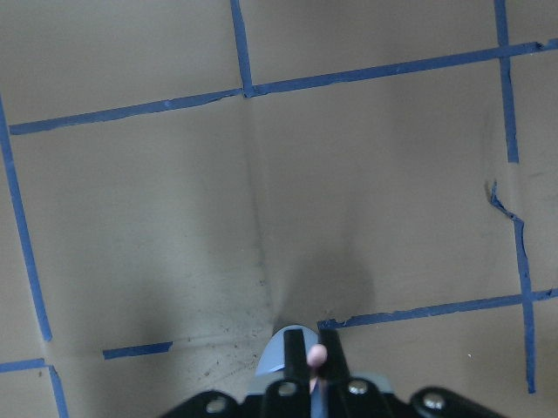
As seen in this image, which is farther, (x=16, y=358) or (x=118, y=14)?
(x=16, y=358)

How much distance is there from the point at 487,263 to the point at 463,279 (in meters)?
0.03

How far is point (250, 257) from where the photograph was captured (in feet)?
1.31

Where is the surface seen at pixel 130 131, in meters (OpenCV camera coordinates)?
(-0.149, -0.072, 0.390)

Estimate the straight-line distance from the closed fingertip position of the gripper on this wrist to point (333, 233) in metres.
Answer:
0.24

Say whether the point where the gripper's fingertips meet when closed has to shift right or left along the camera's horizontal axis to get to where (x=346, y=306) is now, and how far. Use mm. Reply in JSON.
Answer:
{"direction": "right", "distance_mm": 51}

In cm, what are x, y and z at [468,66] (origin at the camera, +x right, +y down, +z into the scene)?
(17.2, -13.1, 37.5)

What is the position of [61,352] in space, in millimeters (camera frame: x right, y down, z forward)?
(-231, 152, 416)

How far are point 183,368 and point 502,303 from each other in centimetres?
32.8

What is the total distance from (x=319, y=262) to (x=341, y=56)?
0.652ft

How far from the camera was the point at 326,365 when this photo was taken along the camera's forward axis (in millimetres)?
136

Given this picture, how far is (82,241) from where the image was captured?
0.40 metres

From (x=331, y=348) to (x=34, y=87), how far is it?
0.39 m

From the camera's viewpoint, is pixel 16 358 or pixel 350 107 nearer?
pixel 350 107

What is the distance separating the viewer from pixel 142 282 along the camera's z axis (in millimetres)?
406

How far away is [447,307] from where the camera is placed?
0.40 m

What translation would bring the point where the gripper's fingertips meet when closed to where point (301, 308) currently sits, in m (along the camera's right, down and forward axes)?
(0.006, 0.043, 0.244)

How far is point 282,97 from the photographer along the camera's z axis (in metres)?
0.38

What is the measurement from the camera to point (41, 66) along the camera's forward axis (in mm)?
386

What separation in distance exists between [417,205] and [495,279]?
0.355 feet

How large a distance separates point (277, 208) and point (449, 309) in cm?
19.8

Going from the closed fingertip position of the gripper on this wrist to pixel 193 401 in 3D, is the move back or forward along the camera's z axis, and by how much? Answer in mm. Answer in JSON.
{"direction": "back", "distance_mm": 53}

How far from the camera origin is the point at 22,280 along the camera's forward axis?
410 mm

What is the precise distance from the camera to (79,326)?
41.3 cm
